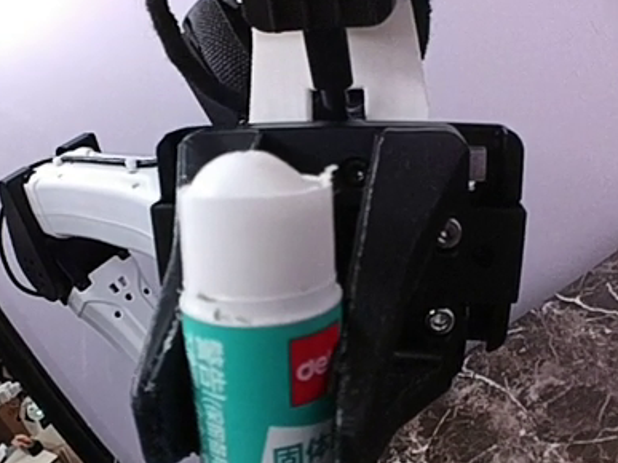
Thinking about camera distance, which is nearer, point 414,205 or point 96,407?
point 414,205

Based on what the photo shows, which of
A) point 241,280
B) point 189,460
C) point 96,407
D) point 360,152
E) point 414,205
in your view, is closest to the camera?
point 241,280

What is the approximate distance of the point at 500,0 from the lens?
2.121 ft

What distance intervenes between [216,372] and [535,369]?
1.871ft

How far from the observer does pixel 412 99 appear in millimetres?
151

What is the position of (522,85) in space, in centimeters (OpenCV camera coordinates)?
(28.2, -19.4, 66.9)

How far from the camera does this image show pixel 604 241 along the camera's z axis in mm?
725

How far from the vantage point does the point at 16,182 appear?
0.376 metres

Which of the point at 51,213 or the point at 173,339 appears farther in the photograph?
the point at 51,213

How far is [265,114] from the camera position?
157 mm

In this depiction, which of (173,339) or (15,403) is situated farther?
(15,403)

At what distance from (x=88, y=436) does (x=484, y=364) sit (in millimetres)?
519

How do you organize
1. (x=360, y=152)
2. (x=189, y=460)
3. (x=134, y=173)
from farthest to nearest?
(x=189, y=460) > (x=134, y=173) > (x=360, y=152)

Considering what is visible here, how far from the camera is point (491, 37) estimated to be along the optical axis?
653 mm

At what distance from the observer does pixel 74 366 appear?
648mm

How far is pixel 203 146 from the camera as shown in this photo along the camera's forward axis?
0.412 feet

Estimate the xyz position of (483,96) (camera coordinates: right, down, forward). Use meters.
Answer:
(0.223, -0.173, 0.664)

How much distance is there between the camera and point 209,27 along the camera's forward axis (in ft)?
0.660

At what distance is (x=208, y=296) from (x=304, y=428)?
2.3 centimetres

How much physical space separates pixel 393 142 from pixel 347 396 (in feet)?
0.209

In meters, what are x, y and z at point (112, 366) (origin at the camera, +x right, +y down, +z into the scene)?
(-0.251, 0.171, 0.655)
